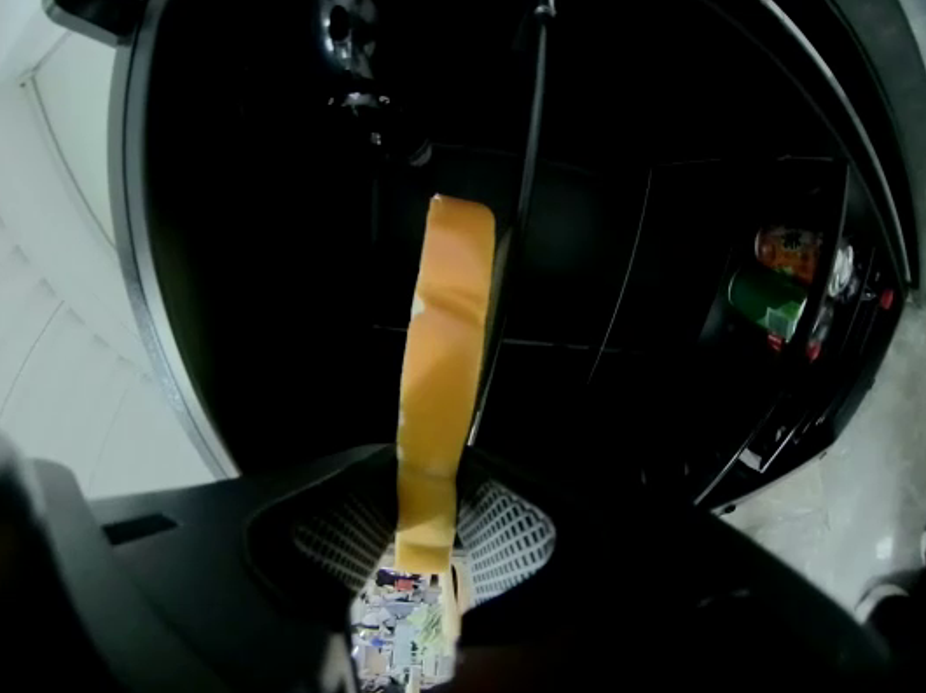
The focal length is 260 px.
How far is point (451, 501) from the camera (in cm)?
8.8
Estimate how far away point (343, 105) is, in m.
0.10
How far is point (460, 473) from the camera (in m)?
0.09
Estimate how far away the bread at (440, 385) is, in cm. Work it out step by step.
Real size ≈ 2.6 cm
Edges: (402, 380), (478, 391)
Size in pixels = √((478 - 402)² + (391 - 380)²) = 77 px
Depth = focal length × real size / size in pixels = 260 × 2.6 / 77 = 8.8 cm
